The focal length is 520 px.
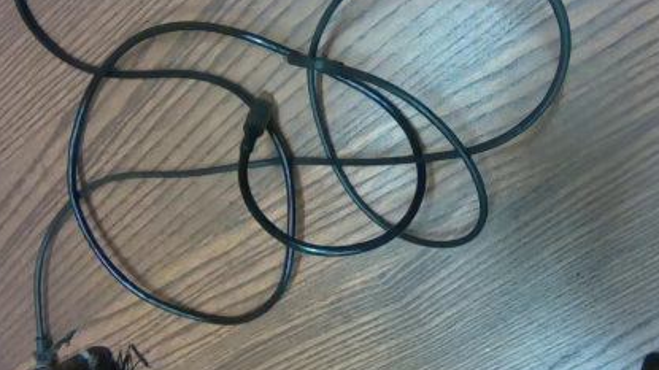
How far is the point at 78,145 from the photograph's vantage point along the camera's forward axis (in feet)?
1.155

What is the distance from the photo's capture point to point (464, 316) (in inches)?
11.27

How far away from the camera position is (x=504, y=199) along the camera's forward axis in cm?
26.8

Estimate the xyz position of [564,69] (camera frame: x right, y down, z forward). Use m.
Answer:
(0.118, -0.058, 0.247)

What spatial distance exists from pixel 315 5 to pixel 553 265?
19.2 cm

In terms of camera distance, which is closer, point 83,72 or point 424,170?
point 424,170

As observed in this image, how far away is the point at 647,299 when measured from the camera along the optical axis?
9.90 inches

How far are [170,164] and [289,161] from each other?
0.264 ft

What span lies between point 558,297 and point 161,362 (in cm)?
26.1

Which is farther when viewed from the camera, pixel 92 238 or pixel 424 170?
pixel 92 238

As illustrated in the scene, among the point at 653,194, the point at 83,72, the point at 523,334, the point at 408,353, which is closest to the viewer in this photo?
the point at 653,194

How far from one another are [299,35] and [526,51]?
12.3cm

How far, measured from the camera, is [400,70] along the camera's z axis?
27.5 centimetres

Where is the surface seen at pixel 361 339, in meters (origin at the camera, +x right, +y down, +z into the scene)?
(0.020, 0.093, 0.310)

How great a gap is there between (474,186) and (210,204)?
161 mm

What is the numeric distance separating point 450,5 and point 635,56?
95mm

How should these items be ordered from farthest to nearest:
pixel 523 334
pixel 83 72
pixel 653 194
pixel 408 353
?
1. pixel 83 72
2. pixel 408 353
3. pixel 523 334
4. pixel 653 194

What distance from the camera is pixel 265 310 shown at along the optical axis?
12.80 inches

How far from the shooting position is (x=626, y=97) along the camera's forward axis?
9.45 inches

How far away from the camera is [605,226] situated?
25.3cm

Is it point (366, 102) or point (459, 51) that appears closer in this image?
point (459, 51)

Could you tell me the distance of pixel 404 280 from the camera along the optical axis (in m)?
0.295

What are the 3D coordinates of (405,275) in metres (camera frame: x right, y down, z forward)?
(0.044, 0.052, 0.294)
